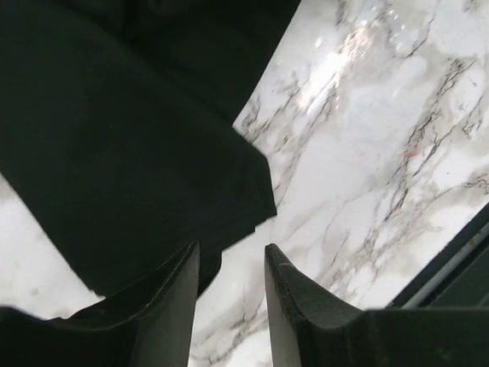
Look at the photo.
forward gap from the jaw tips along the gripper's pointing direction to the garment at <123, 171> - 2.7 inches
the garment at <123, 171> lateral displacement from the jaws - 2.7 inches to the left
